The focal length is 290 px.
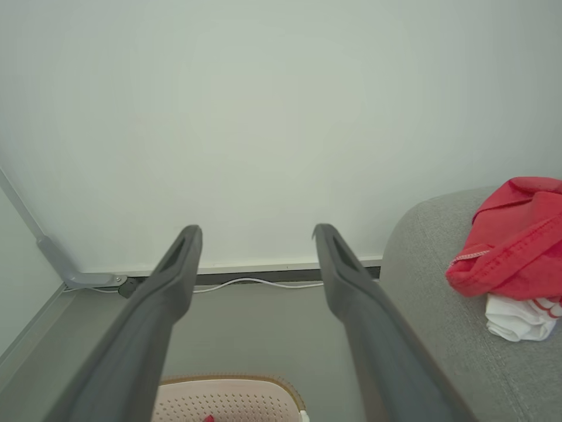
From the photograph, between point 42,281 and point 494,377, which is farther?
point 42,281

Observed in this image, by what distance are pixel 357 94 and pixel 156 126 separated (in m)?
0.38

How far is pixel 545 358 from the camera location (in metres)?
0.22

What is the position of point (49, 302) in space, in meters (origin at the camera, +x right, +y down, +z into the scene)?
(-0.605, 0.241, 0.689)

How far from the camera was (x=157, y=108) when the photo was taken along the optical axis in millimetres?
531

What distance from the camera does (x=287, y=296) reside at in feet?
2.29

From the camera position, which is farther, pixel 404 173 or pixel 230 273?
pixel 230 273

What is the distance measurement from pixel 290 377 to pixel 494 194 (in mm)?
440

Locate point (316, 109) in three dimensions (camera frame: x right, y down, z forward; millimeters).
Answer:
(63, -180, 525)

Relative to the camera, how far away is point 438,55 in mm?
473

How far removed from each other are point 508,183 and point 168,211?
0.60 metres

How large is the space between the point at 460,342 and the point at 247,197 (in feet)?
1.47

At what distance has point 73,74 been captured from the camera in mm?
498

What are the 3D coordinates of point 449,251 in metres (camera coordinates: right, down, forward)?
(0.187, 0.045, 0.343)

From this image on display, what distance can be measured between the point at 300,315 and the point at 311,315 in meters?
0.02

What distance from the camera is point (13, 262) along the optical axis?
60.9 centimetres

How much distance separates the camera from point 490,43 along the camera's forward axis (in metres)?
0.46

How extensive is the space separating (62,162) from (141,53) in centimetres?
32.1

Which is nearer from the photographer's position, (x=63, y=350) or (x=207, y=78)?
(x=207, y=78)

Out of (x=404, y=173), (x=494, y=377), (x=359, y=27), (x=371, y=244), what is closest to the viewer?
(x=494, y=377)

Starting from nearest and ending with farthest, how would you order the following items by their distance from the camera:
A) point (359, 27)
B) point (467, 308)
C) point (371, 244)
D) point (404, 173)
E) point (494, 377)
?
point (494, 377), point (467, 308), point (359, 27), point (404, 173), point (371, 244)

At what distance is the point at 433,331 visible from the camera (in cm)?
30.9

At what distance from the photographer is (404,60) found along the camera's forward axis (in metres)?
0.48
